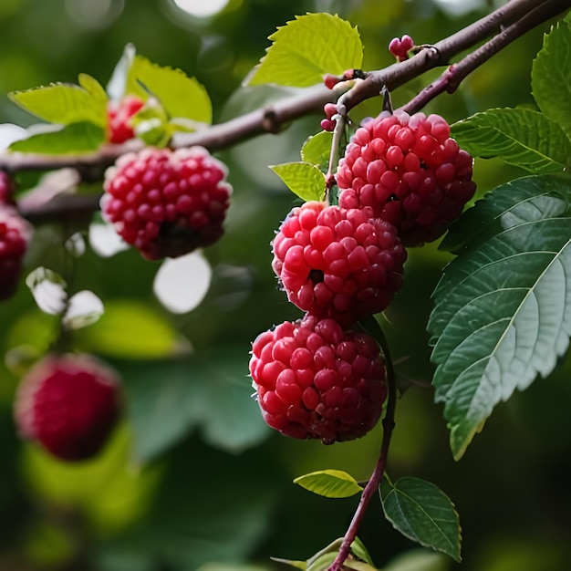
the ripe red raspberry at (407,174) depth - 7 inches
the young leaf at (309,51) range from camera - 8 inches
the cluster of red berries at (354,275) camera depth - 7 inches
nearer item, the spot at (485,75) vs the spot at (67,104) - the spot at (67,104)
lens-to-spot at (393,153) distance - 7 inches
